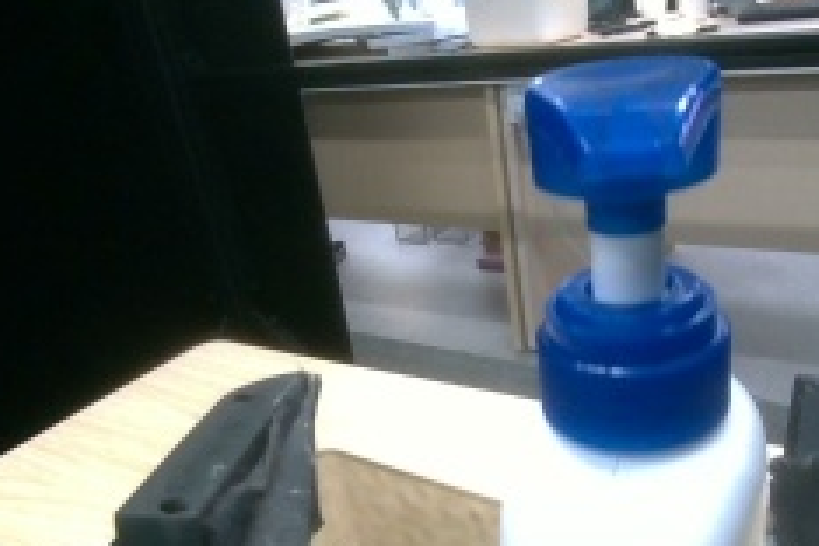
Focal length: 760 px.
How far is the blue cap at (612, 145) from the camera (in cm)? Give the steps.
True span: about 2.7 cm
Edge pixels: (533, 145), (719, 145)
Span in the image = 719 - 533 = 186 px
Depth = focal length * true span / span in the image = 760 * 2.7 / 186 = 11.0 cm
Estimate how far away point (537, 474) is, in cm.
14.2
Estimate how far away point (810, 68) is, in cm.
93.3
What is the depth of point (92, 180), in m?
1.379
